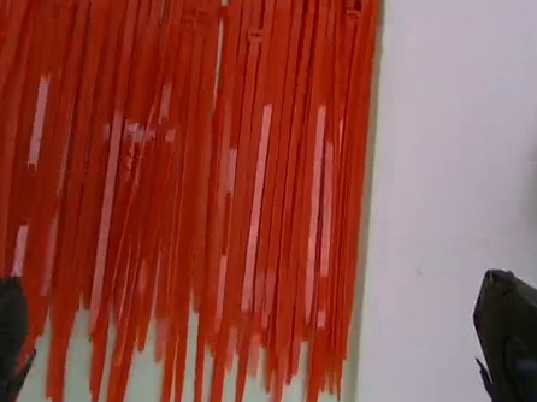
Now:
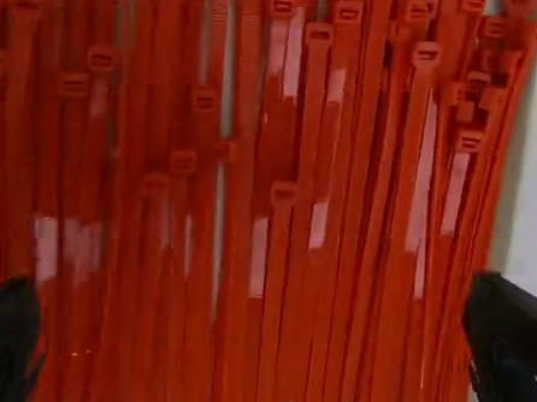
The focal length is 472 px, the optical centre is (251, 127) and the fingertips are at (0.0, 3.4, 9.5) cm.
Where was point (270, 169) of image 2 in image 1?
[248, 19]
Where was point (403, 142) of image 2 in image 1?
[318, 13]
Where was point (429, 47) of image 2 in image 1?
out of view
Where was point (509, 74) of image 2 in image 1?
out of view
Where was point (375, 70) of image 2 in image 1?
out of view
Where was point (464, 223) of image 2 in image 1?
[354, 58]
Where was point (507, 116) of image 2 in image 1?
[372, 7]
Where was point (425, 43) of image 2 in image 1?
out of view
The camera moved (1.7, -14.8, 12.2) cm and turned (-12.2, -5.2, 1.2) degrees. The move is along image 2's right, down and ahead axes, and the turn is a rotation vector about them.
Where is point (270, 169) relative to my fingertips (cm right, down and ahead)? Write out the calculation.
Same point in image 1: (248, 19)
Lens distortion: small
Without the rotation = (248, 19) rotated by (12.2, 5.2, -1.2) degrees = (289, -95)
Shift in y = -95 - 169 = -264 px
Pixels from centre = -95 - 127 = -222 px
Depth = (focal length * move down - pixels from centre * move ahead) / shift = (472 * (-14.8) - (-222) * 12.2) / (-264) = (-6985.6 - (-2708.4)) / (-264) = -4277.2 / (-264) = 16.2 cm
Right of the camera = (x - centre x) * depth / focal length = (270 - 251) * 16.2 / 472 = 0.7 cm
Down from the camera = (y - centre y) * depth / focal length = (169 - 127) * 16.2 / 472 = 1.4 cm
From the fingertips = (right, down, depth) - fingertips = (0.7, 1.4, 16.2) - (0.0, 3.4, 9.5) = (0.7, -2.0, 6.7) cm
Between the fingers? no
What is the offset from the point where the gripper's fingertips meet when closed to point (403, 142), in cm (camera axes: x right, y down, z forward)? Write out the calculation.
Same point in image 1: (318, 13)
Lens distortion: small
Without the rotation = (318, 13) rotated by (12.2, 5.2, -1.2) degrees = (366, -106)
Shift in y = -106 - 142 = -248 px
Pixels from centre = -106 - 127 = -233 px
Depth = (focal length * move down - pixels from centre * move ahead) / shift = (472 * (-14.8) - (-233) * 12.2) / (-248) = (-6985.6 - (-2842.6)) / (-248) = -4143 / (-248) = 16.7 cm
Right of the camera = (x - centre x) * depth / focal length = (403 - 251) * 16.7 / 472 = 5.4 cm
Down from the camera = (y - centre y) * depth / focal length = (142 - 127) * 16.7 / 472 = 0.5 cm
From the fingertips = (right, down, depth) - fingertips = (5.4, 0.5, 16.7) - (0.0, 3.4, 9.5) = (5.4, -2.9, 7.2) cm
Between the fingers? no
